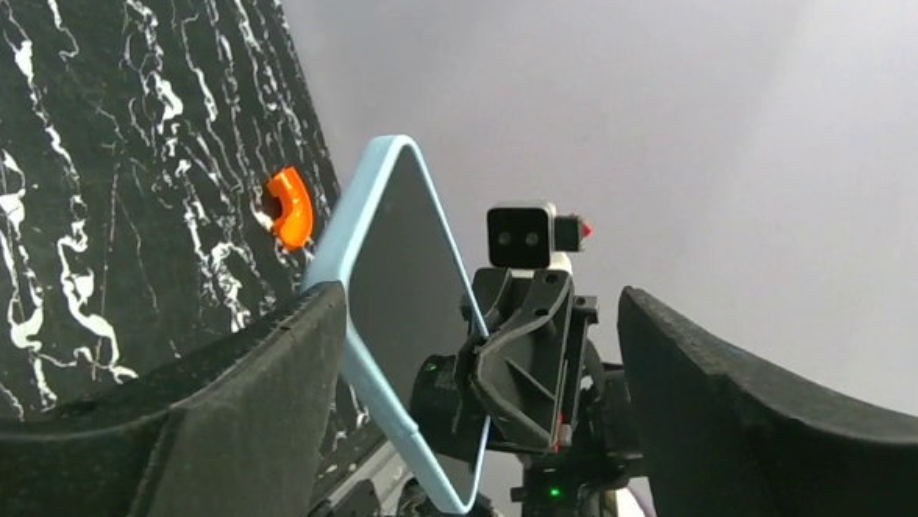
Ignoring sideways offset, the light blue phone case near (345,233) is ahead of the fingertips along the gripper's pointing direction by 1.5 cm.
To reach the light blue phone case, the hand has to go left.
